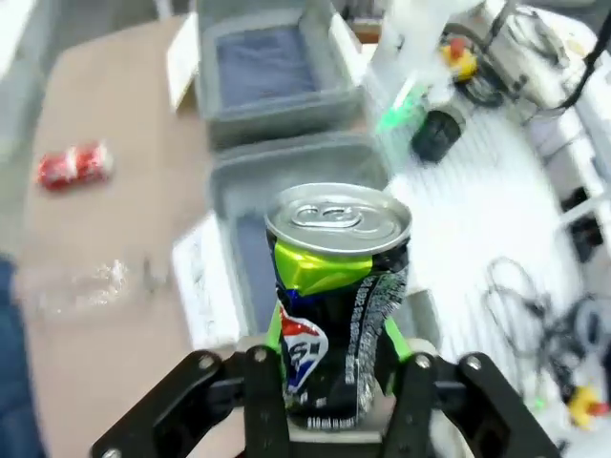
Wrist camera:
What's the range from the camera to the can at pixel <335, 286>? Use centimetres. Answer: approximately 10.4 centimetres
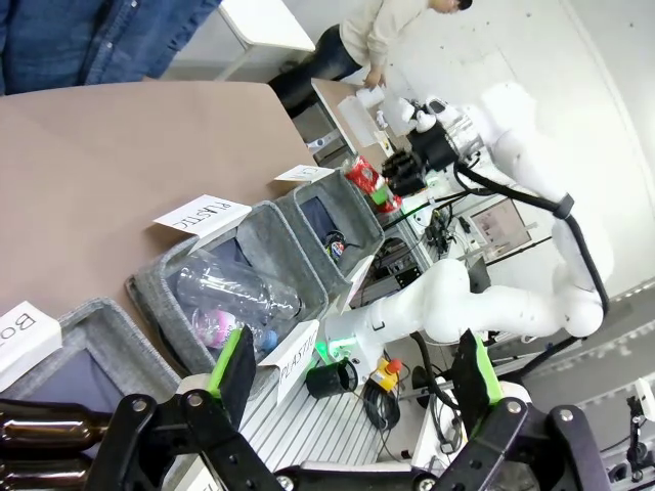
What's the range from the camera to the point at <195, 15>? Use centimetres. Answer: approximately 60.4 centimetres
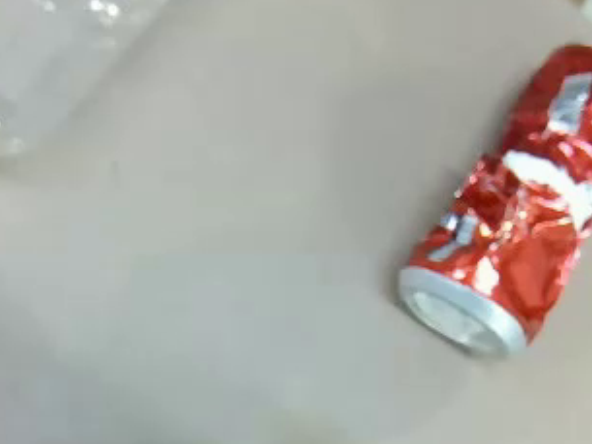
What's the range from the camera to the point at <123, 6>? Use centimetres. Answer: approximately 27.0 centimetres
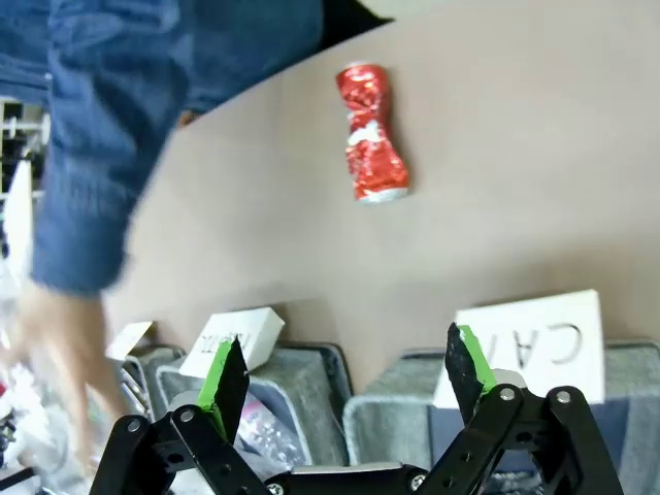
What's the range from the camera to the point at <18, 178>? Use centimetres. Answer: approximately 143.4 centimetres
